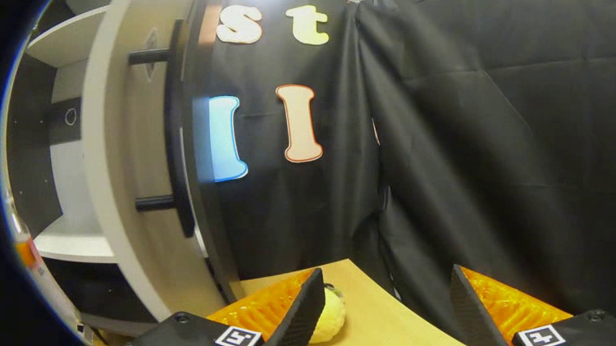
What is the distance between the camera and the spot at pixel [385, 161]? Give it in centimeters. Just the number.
95.5
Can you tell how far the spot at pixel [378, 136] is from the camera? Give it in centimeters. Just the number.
96.9
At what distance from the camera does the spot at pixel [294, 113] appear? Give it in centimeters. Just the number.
88.2
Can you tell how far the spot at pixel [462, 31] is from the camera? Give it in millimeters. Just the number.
578
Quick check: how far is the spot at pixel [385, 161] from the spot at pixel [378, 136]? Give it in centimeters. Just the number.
11.4
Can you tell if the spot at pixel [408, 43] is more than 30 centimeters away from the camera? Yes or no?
Yes
